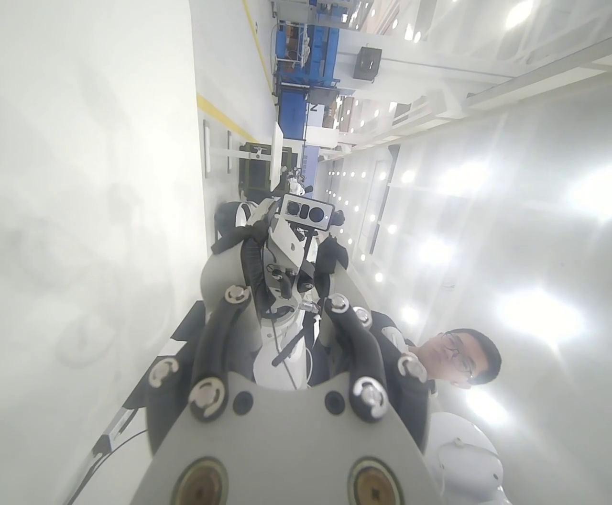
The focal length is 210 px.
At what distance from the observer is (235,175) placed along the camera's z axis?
300.9 cm

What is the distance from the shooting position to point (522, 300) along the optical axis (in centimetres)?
291.0

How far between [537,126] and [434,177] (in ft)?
4.89

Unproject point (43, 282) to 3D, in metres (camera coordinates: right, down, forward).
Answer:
(-0.222, 0.028, 0.188)

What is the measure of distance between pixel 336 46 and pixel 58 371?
5.62 metres

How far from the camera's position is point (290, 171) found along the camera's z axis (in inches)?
94.66

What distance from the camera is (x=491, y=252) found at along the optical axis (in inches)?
129.34

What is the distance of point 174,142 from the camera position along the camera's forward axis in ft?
1.21

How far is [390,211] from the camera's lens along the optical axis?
5.42 meters

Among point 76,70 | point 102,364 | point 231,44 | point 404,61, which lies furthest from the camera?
point 404,61

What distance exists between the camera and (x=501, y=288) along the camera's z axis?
3.14 m

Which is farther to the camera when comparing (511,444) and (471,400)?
(471,400)

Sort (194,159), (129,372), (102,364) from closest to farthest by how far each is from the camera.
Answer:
1. (102,364)
2. (129,372)
3. (194,159)

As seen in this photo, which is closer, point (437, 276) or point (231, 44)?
point (231, 44)

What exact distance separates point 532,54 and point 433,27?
1.96 meters

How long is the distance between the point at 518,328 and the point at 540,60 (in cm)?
370.9

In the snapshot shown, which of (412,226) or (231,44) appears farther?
(412,226)

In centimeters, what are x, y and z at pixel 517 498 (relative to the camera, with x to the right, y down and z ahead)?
(297.2, 330.2, 283.7)

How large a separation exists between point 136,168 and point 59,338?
0.700 ft

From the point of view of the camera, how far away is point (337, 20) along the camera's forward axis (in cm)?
384.8

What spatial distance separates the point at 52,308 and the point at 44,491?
17.8 cm

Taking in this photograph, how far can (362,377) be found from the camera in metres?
0.06

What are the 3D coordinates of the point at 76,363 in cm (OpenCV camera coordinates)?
(-23.1, 11.9, 22.5)
